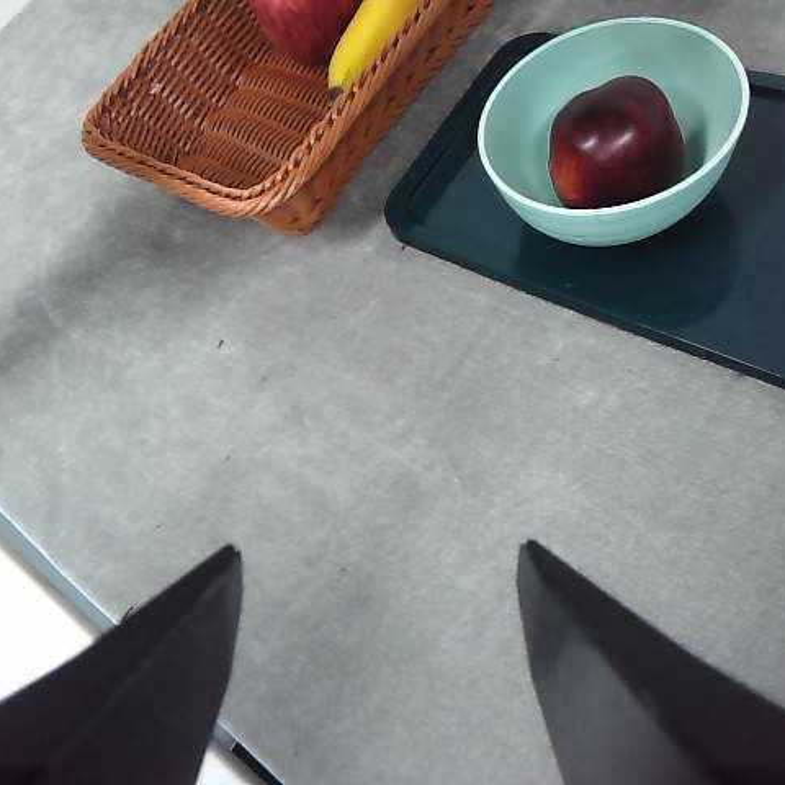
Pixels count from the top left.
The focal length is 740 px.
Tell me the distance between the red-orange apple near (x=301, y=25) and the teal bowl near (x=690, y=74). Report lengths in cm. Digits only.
25.0
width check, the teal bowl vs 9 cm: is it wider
yes
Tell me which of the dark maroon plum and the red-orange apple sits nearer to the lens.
dark maroon plum
